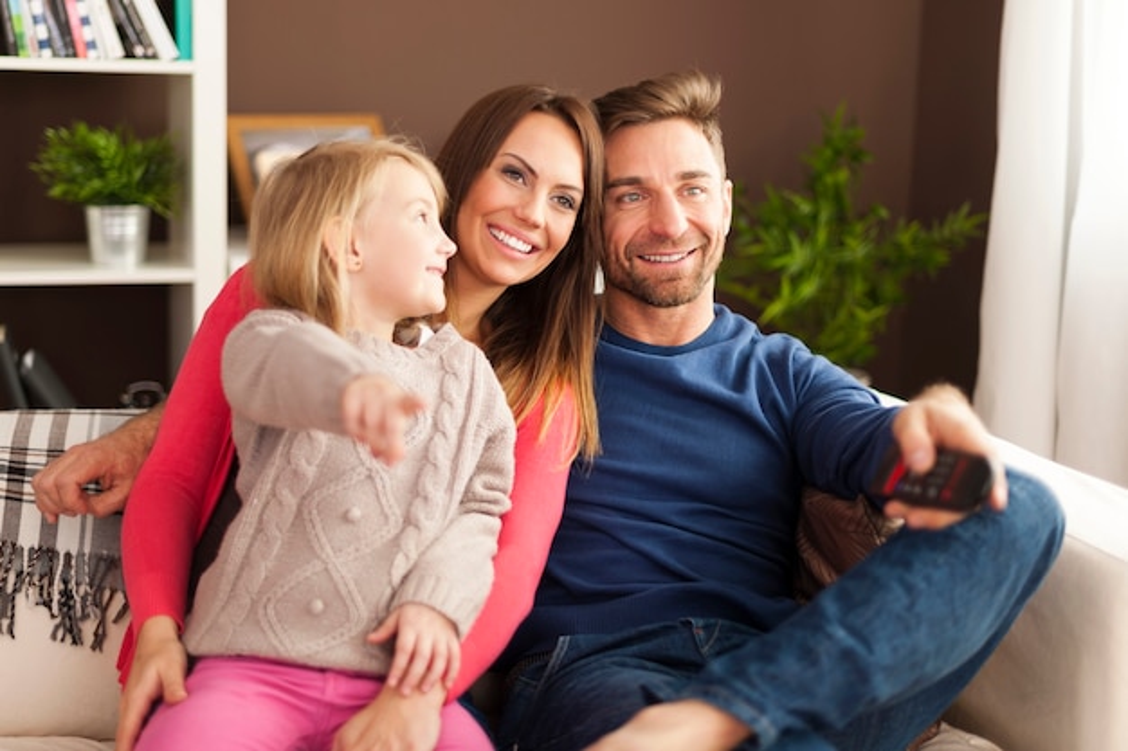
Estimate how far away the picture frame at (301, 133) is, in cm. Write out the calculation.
Edge pixels: (239, 202), (380, 117)
Physical size ≈ 33.2 cm
Size in pixels = √((380 − 239)² + (202 − 117)²) = 165 px
Focal length ≈ 1590 px
Distance from the camera = focal length × physical size / size in pixels = 1590 × 33.2 / 165 = 319.9 cm
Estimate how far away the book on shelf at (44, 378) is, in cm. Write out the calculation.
Edge pixels: (27, 350), (69, 408)
Physical size ≈ 12.8 cm
Size in pixels = √((69 − 27)² + (408 − 350)²) = 72 px
Distance from the camera = focal length × physical size / size in pixels = 1590 × 12.8 / 72 = 282.7 cm
